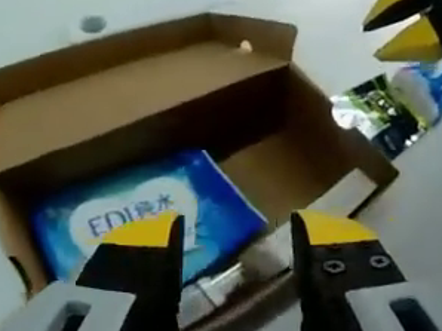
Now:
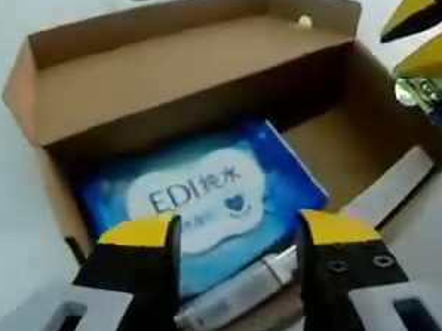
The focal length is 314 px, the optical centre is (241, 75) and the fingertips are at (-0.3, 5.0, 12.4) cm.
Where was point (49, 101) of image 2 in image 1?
[4, 135]
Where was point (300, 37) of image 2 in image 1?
[240, 63]
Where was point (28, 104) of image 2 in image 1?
out of view
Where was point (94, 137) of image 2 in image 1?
[39, 168]
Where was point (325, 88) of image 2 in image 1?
[263, 113]
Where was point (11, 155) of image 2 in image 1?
out of view
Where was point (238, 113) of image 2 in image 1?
[177, 141]
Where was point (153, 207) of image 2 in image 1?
[91, 231]
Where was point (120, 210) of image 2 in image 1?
[65, 234]
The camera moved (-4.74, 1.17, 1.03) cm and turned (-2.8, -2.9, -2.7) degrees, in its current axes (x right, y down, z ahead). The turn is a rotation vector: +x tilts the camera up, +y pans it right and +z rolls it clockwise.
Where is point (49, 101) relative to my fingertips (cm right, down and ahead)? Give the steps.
Same point in image 1: (4, 135)
Lens distortion: too large to triangulate
Estimated depth ≈ 21.3 cm
Right of the camera ≈ -15.1 cm
Down from the camera ≈ 2.0 cm
From the fingertips = (right, down, depth) - fingertips = (-15.1, 2.0, 21.3) - (-0.3, 5.0, 12.4) = (-14.8, -3.0, 8.9) cm
Between the fingers? no
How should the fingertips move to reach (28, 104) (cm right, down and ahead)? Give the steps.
Same point in image 1: out of view, so can't triangulate
Estimated depth ≈ 18.9 cm
Right of the camera ≈ -15.5 cm
Down from the camera ≈ 2.1 cm
From the fingertips = (right, down, depth) - fingertips = (-15.5, 2.1, 18.9) - (-0.3, 5.0, 12.4) = (-15.2, -2.9, 6.5) cm
Between the fingers? no
